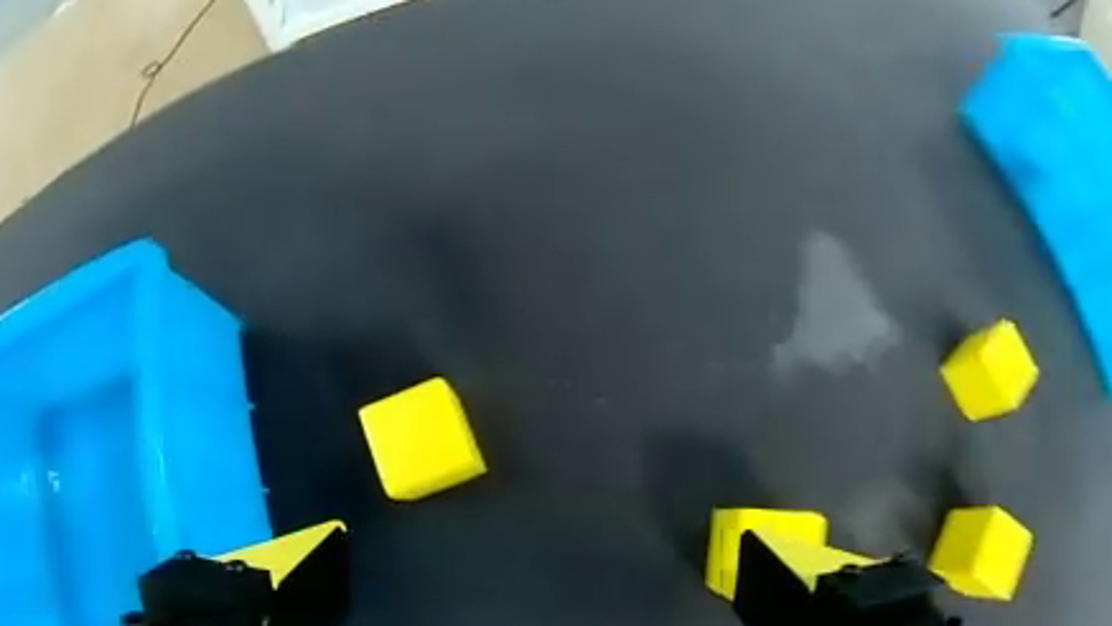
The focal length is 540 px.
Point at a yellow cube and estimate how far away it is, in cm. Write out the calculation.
Pixel: (423, 446)
Opposite edges: (401, 393), (439, 490)
Size in pixels = √((439 - 401)² + (490 - 393)²) = 104 px
Real size ≈ 3.3 cm
Distance from the camera = focal length · real size / size in pixels = 540 · 3.3 / 104 = 17.1 cm
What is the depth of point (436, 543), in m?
0.179
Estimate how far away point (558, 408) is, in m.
0.195
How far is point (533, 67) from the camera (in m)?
0.250
